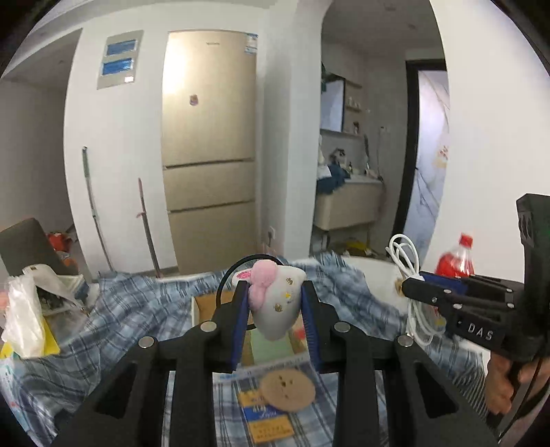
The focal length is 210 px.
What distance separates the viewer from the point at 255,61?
0.91 metres

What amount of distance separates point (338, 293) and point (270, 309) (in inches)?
15.28

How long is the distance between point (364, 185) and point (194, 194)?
1.34 m

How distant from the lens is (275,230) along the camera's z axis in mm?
1685

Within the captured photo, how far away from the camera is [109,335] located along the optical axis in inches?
10.67

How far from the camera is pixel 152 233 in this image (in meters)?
1.51

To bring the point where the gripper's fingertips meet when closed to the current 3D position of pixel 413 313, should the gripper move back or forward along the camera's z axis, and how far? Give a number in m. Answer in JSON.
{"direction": "forward", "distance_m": 0.042}

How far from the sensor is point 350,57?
157.6cm

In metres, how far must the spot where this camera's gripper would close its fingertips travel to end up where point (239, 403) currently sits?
0.24

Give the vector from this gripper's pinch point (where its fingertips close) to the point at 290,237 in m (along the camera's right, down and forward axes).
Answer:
(0.121, 0.009, 1.456)

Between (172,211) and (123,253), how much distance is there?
33.89 inches

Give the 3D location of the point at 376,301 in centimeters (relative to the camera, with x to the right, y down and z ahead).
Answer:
(21.5, 14.7, 39.3)

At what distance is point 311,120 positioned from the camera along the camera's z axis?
1.28 m

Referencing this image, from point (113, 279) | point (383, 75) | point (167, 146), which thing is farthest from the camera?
point (383, 75)

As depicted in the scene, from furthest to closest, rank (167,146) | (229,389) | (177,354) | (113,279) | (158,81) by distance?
(158,81) > (167,146) > (113,279) > (229,389) > (177,354)

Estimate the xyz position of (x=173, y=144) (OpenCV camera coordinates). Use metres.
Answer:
(-0.523, -0.452, 0.938)

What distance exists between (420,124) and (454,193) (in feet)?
5.20

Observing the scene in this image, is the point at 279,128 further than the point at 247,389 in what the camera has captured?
Yes

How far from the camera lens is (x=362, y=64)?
164.8 centimetres

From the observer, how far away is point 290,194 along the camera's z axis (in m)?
1.44

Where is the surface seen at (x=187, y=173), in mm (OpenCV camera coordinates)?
(-465, -310, 1030)

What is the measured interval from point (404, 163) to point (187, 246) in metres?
2.00

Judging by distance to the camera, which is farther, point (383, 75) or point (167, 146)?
point (383, 75)

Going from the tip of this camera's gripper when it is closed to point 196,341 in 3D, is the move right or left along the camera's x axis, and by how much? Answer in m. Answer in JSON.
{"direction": "left", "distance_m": 0.029}

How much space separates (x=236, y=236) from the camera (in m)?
1.29

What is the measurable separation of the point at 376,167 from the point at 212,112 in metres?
1.77
